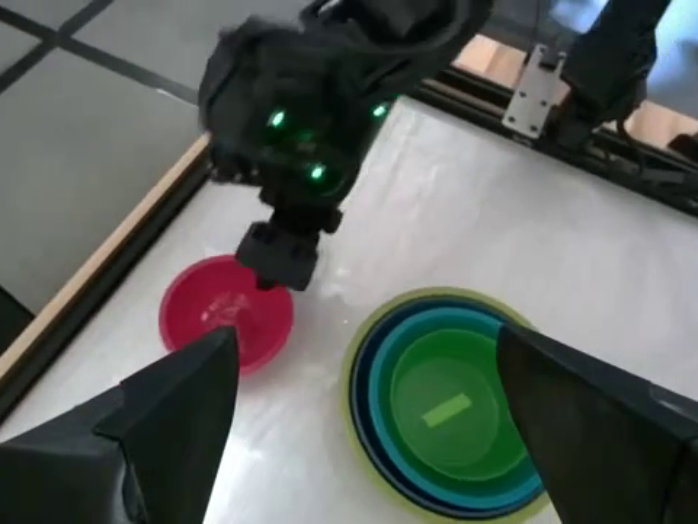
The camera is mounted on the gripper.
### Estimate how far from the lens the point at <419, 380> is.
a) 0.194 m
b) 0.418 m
b

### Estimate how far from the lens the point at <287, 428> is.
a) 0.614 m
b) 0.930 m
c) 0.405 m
c

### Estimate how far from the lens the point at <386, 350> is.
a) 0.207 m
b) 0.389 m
b

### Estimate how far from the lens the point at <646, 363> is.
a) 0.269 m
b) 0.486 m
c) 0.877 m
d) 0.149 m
b

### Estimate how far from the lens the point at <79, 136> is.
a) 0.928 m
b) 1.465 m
b

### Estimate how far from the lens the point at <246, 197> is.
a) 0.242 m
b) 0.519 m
b

